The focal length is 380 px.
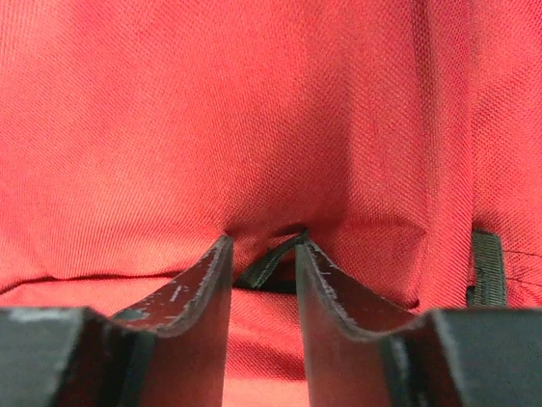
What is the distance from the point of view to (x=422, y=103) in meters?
0.12

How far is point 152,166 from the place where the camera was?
14.0 cm

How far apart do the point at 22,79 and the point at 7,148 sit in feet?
0.10

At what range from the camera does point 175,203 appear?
0.14 metres

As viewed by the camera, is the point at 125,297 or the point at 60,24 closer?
the point at 60,24

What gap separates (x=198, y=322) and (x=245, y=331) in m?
0.09

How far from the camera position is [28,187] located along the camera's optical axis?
0.490ft

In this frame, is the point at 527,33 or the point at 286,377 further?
the point at 286,377

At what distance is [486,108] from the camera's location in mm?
127

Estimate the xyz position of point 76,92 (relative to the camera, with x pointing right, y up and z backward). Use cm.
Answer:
(-6.9, 4.0, -13.2)

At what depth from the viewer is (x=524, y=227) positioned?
138 millimetres

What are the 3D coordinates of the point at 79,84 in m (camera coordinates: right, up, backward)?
(-0.067, 0.042, -0.131)

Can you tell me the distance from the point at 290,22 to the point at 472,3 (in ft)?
0.18

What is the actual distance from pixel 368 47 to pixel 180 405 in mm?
109

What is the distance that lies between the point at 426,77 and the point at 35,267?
0.18 meters

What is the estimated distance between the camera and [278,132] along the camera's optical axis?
131 mm

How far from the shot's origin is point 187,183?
141 millimetres

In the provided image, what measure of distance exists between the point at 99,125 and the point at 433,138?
11.7 centimetres

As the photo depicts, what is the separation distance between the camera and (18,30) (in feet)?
0.40

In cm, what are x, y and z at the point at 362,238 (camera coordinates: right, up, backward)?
(3.5, -1.3, -14.5)

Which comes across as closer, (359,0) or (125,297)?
(359,0)
